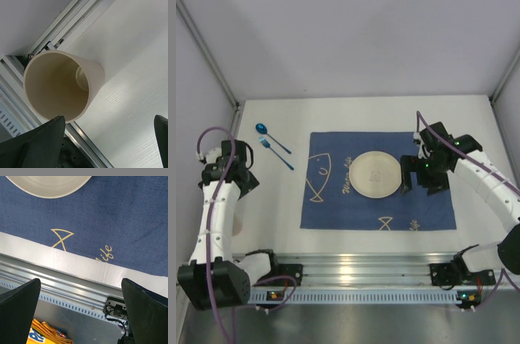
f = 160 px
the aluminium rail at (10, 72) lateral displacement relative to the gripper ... 21.4 cm left
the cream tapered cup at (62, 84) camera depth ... 26.6 cm
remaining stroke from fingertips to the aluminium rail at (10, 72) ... 18.0 cm
